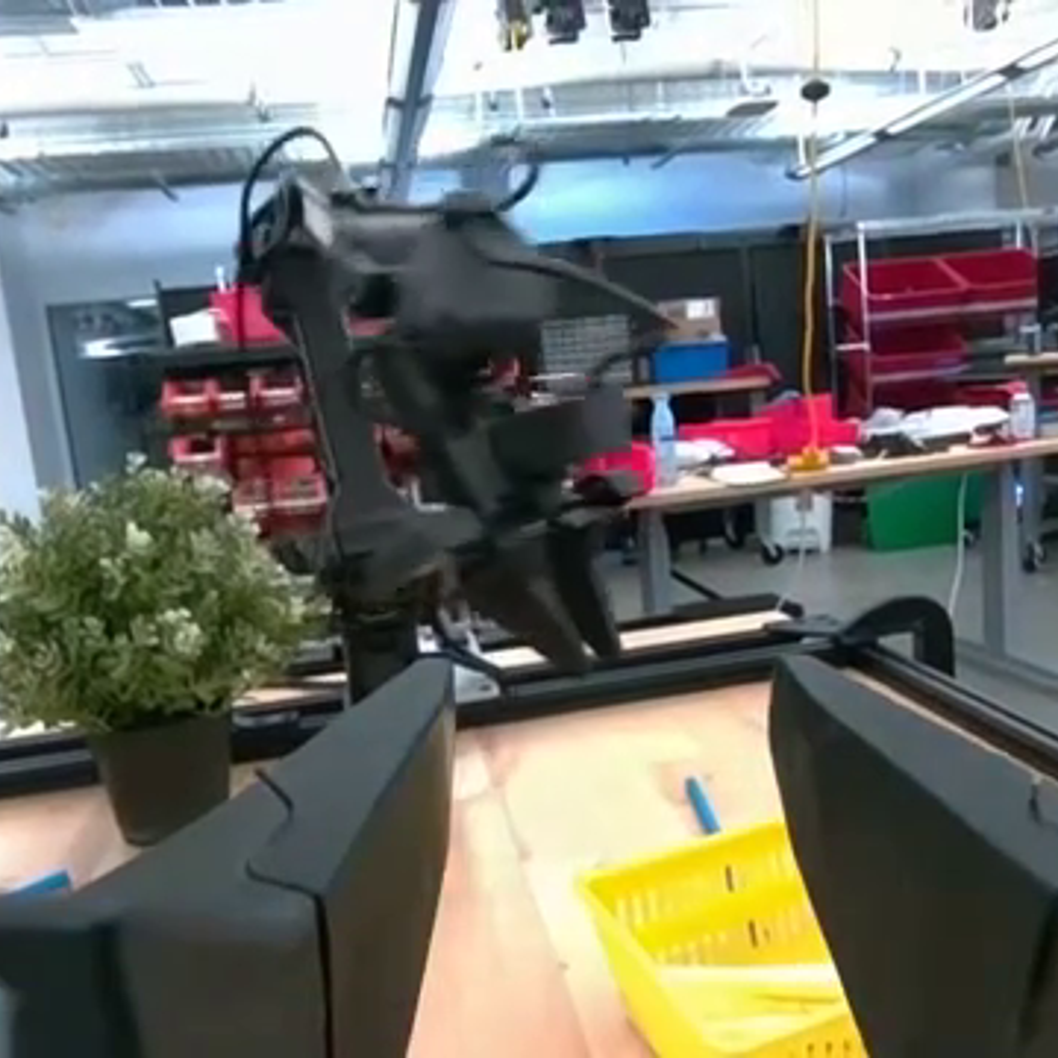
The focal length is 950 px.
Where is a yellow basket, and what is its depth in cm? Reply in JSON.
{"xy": [700, 909], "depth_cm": 38.3}
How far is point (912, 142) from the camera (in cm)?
513.7
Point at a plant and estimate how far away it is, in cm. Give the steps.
Position in the image: (145, 612)
Edges: (75, 491), (168, 717)
Apparent size = √((168 - 75)² + (717 - 491)²) = 244 px
Physical size ≈ 13.9 cm
Depth = focal length × physical size / apparent size = 950 × 13.9 / 244 = 54.1 cm
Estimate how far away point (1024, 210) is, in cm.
497.0
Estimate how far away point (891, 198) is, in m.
5.162
